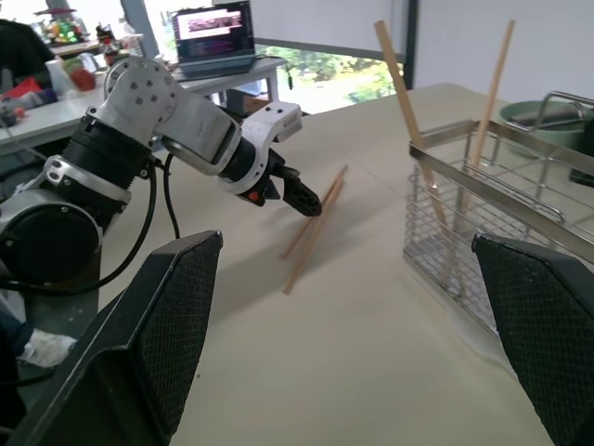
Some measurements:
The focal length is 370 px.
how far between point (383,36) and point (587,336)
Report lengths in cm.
Just about 28.5cm.

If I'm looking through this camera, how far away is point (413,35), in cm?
It's roughly 106.2cm from the lens.

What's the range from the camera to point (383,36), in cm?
Depth: 29.1cm.

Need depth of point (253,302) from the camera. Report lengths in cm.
It's about 36.4cm away.

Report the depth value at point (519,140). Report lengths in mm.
Estimated at 296mm.

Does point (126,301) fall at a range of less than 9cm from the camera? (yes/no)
yes

